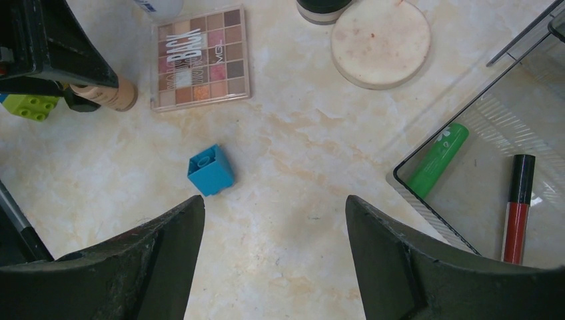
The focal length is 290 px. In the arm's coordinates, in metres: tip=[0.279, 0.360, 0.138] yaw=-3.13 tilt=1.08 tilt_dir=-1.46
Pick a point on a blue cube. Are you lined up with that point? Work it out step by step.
Blue cube: at (210, 173)
Where the gripper would land, going straight down: (300, 210)
Gap right in the image: about -0.077 m
Gap up in the image: about 0.032 m
Image right, in the arm's axes = (cos(yaw), sin(yaw)) = (cos(-3.13), sin(-3.13)) = (-1.000, -0.012)
Image up, in the arm's axes = (-sin(yaw), cos(yaw)) = (0.012, -1.000)
Move = gap right * image right + gap up * image up = -0.077 * (-1.000, -0.012) + 0.032 * (0.012, -1.000) = (0.077, -0.031) m
New position = tip + move = (0.279, 0.360) + (0.077, -0.031) = (0.356, 0.329) m
Distance to move = sqrt(0.077^2 + (-0.031)^2) = 0.083 m
Lined up (within 0.02 m)? 0.083 >= 0.02, so no
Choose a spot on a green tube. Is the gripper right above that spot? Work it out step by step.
Green tube: at (450, 140)
Where the gripper would land, going straight down: (300, 210)
Gap right in the image: about 0.125 m
Gap up in the image: about 0.053 m
Image right, in the arm's axes = (cos(yaw), sin(yaw)) = (cos(-3.13), sin(-3.13)) = (-1.000, -0.012)
Image up, in the arm's axes = (-sin(yaw), cos(yaw)) = (0.012, -1.000)
Move = gap right * image right + gap up * image up = 0.125 * (-1.000, -0.012) + 0.053 * (0.012, -1.000) = (-0.124, -0.054) m
New position = tip + move = (0.279, 0.360) + (-0.124, -0.054) = (0.155, 0.306) m
Distance to move = sqrt((-0.124)^2 + (-0.054)^2) = 0.135 m
Lined up (within 0.02 m)? 0.135 >= 0.02, so no
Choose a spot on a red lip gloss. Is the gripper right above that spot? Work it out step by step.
Red lip gloss: at (524, 160)
Where the gripper would land, going straight down: (300, 210)
Gap right in the image: about 0.177 m
Gap up in the image: about 0.035 m
Image right, in the arm's axes = (cos(yaw), sin(yaw)) = (cos(-3.13), sin(-3.13)) = (-1.000, -0.012)
Image up, in the arm's axes = (-sin(yaw), cos(yaw)) = (0.012, -1.000)
Move = gap right * image right + gap up * image up = 0.177 * (-1.000, -0.012) + 0.035 * (0.012, -1.000) = (-0.177, -0.037) m
New position = tip + move = (0.279, 0.360) + (-0.177, -0.037) = (0.102, 0.323) m
Distance to move = sqrt((-0.177)^2 + (-0.037)^2) = 0.181 m
Lined up (within 0.02 m)? 0.181 >= 0.02, so no
